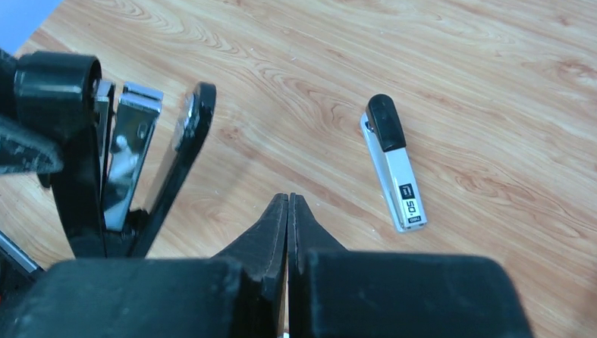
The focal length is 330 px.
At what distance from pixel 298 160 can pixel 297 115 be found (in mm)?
62

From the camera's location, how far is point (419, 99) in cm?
41.2

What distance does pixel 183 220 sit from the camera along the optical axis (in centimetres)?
40.0

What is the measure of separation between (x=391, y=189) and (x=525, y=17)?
0.31 metres

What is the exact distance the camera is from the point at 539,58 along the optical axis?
0.41m

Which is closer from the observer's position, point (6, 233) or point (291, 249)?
point (291, 249)

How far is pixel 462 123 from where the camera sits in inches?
15.62

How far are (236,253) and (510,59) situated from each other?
0.47 meters

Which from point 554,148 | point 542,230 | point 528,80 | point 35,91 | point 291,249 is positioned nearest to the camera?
point 291,249

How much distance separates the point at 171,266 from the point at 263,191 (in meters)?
0.37

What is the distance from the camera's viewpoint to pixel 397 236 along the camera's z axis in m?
0.37

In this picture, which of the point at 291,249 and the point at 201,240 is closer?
the point at 291,249

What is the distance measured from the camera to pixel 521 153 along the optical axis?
0.38 metres

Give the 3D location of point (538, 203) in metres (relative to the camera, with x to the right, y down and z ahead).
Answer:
(0.261, 0.037, 0.361)

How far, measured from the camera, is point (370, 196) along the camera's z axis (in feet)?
1.26

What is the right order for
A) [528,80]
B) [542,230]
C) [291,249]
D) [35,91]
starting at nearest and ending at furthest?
1. [291,249]
2. [35,91]
3. [542,230]
4. [528,80]

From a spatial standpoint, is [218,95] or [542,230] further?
[218,95]

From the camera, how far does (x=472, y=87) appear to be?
0.41 meters

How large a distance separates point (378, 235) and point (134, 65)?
42.3 cm

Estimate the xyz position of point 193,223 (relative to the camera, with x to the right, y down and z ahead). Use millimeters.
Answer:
(-129, 67, 397)

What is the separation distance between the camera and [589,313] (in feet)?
1.07

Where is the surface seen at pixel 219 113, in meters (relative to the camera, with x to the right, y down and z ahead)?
(-0.108, -0.076, 0.438)

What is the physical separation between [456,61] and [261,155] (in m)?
0.28
